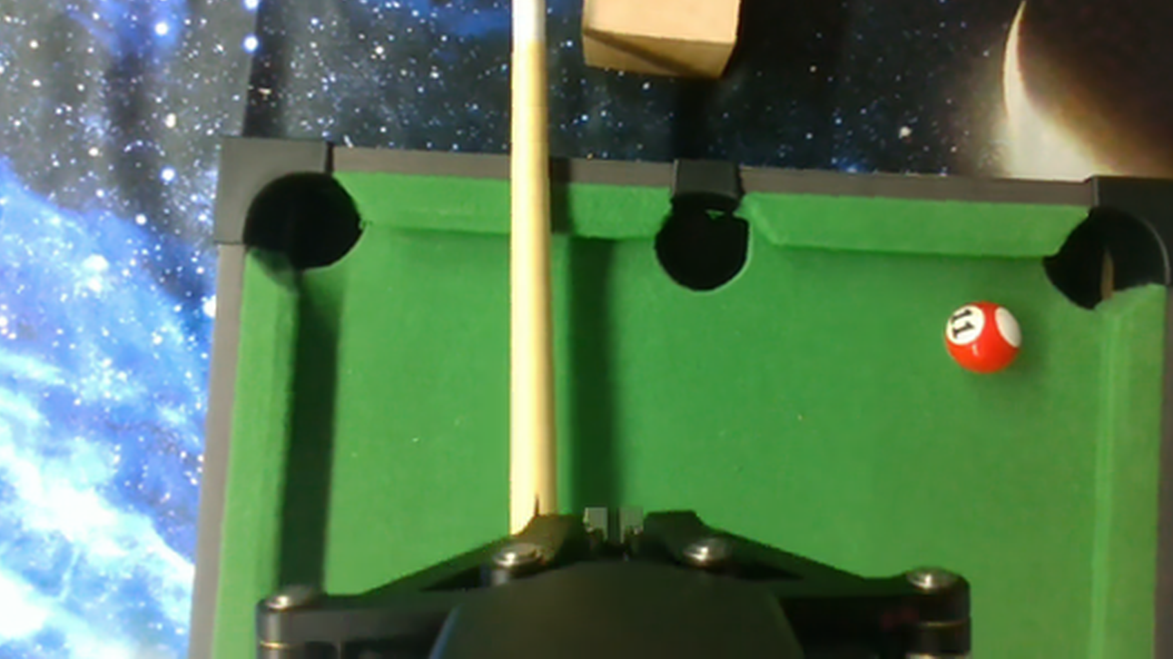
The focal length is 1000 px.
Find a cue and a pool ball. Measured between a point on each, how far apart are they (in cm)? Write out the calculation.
Cue: pixel (533, 372), depth ≈ 34.3 cm
Pool ball: pixel (984, 332), depth ≈ 35.0 cm
Difference across the image ≈ 15.7 cm
Depth difference = 35.0 - 34.3 = 0.7 cm
Total distance = √(difference across the image² + depth difference²) = √(15.7² + 0.7²) = 15.7 cm
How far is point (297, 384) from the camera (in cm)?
36.6
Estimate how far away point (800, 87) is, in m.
0.431
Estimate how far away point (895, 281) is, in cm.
37.3
